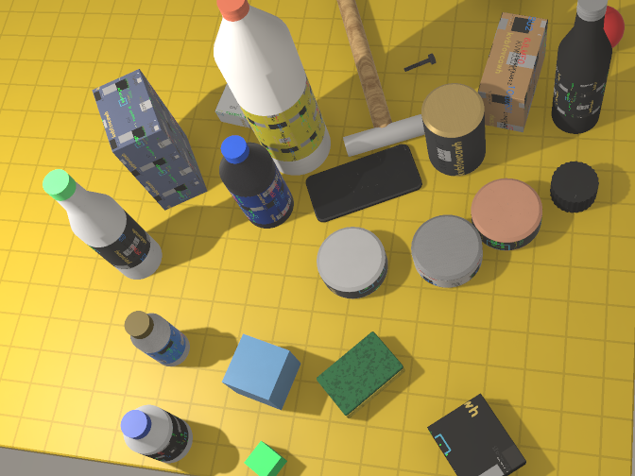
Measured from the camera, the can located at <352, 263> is 40.0 inches away.
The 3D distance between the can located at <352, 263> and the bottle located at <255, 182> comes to 6.0 inches.
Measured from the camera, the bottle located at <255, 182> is 39.0 inches away.
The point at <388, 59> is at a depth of 45.6 inches.
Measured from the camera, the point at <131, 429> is 35.9 inches away.
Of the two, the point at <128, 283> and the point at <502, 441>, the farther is the point at <128, 283>.
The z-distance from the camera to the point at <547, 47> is 43.9 inches.
